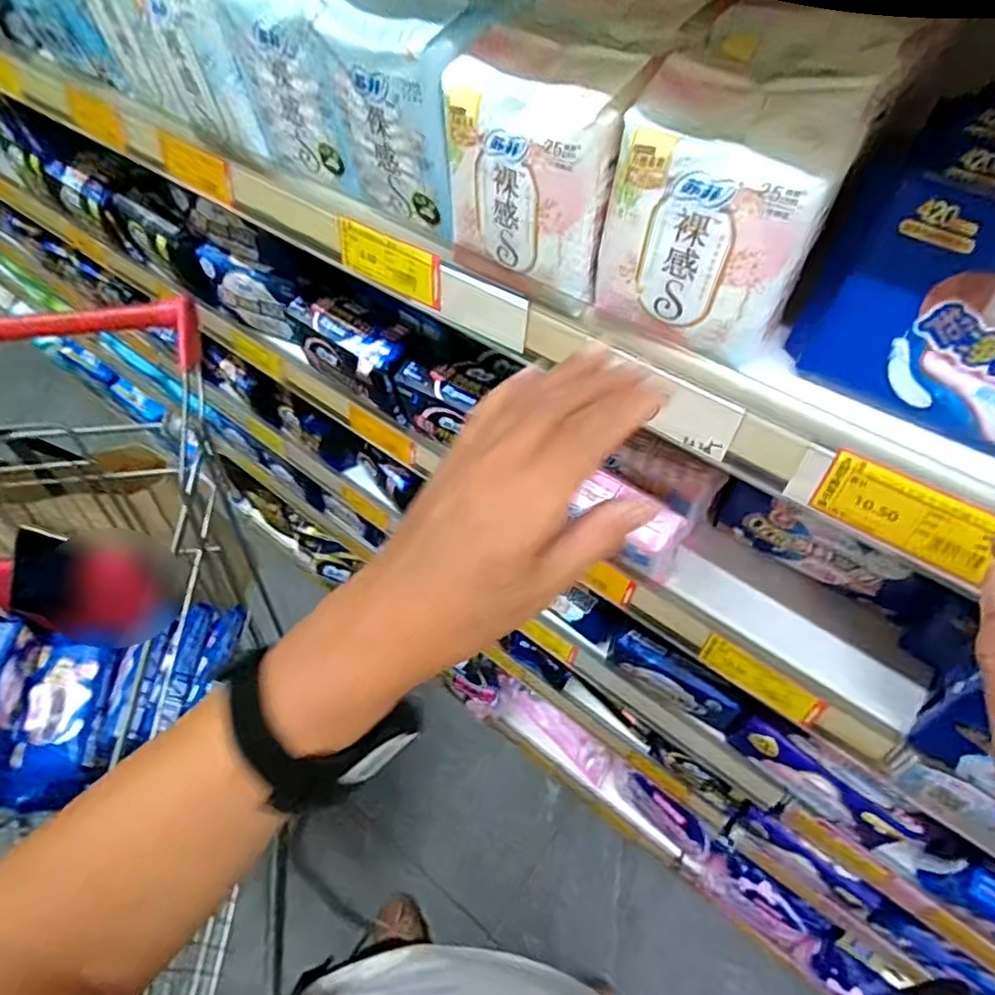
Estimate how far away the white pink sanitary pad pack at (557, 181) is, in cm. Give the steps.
Endpoints: (571, 44), (514, 280)
True size ≈ 13.5 cm
Size in pixels = √((571 - 514)² + (280 - 44)²) = 243 px
Focal length ≈ 620 px
Depth = focal length × true size / size in pixels = 620 × 13.5 / 243 = 34.4 cm
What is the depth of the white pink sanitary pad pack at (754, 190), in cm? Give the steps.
Endpoints: (819, 76), (715, 360)
True size ≈ 15.1 cm
Size in pixels = √((819 - 715)² + (360 - 76)²) = 302 px
Depth = focal length × true size / size in pixels = 620 × 15.1 / 302 = 31.0 cm
